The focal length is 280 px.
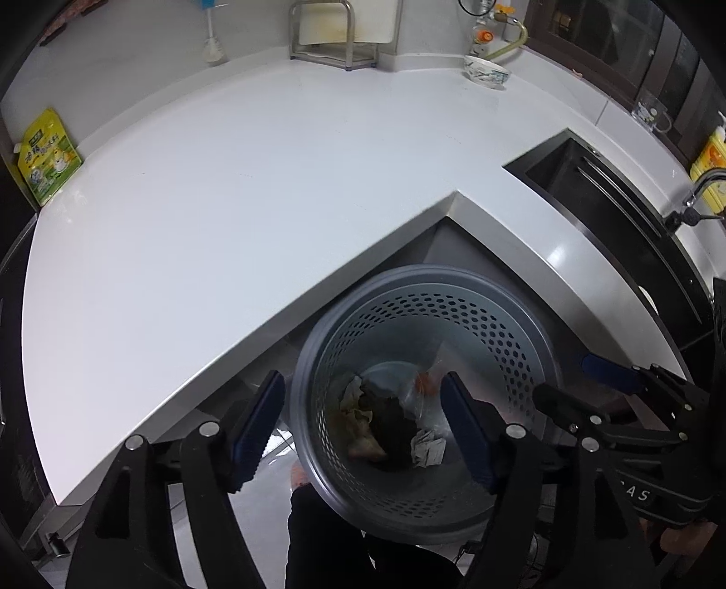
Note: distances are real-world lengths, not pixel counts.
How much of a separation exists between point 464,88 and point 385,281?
48.4 centimetres

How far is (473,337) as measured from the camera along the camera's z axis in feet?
1.14

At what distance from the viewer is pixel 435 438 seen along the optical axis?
15.20 inches

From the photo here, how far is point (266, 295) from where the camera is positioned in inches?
6.82

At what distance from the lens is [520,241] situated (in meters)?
0.22

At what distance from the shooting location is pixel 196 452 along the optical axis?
0.06 meters

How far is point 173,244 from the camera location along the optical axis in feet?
0.62

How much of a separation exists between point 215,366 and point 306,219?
12.5 cm

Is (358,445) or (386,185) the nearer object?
(386,185)

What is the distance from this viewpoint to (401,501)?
9.10 inches

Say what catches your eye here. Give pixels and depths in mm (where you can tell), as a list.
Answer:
- grey perforated trash bin [317,362]: 228 mm
- dark wad [389,416]: 405 mm
- yellow-green pouch [46,156]
- patterned bowl [488,73]
- faucet [694,194]
- metal rack [336,36]

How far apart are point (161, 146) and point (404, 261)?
0.37 metres

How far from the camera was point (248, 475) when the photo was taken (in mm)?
71

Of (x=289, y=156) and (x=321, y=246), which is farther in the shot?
(x=289, y=156)

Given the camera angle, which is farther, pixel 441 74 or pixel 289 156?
pixel 441 74

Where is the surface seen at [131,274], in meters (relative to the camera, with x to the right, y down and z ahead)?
(-0.194, -0.025, 0.173)

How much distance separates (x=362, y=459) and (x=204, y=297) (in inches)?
12.45

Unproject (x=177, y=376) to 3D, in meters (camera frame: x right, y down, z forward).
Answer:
(-0.117, 0.046, 0.143)
